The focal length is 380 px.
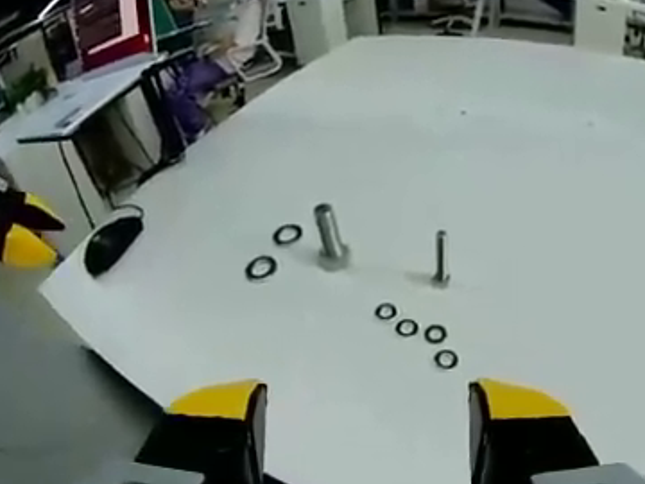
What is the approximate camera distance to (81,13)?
2.188ft

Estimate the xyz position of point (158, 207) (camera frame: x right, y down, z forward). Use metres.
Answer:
(-0.259, -0.052, 0.557)

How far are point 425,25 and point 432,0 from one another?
503 millimetres

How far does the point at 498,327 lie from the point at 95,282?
1.591 feet

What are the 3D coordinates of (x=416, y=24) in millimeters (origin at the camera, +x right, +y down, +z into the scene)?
(1164, -2773, 4152)

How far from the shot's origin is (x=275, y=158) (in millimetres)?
586

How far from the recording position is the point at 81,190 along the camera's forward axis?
5.843 ft

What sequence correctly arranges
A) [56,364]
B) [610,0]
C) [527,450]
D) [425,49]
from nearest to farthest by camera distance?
[527,450]
[56,364]
[425,49]
[610,0]

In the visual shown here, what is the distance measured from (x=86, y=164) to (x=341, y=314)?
2068 mm

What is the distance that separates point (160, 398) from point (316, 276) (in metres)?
0.195

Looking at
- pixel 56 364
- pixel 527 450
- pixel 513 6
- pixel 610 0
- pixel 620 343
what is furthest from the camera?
pixel 513 6

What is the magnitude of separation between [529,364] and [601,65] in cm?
87.8

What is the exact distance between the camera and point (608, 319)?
25.7 cm

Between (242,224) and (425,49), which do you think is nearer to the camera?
(242,224)

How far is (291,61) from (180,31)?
81.28 inches

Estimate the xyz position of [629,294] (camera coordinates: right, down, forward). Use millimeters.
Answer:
(284, 55, 265)

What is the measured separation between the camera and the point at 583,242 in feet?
1.072

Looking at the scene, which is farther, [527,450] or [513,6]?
[513,6]

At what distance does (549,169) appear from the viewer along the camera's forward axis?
16.79 inches

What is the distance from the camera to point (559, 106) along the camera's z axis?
0.548m

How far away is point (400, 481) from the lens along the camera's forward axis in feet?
0.714

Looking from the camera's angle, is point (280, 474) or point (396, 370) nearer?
point (280, 474)

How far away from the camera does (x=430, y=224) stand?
39.9 cm
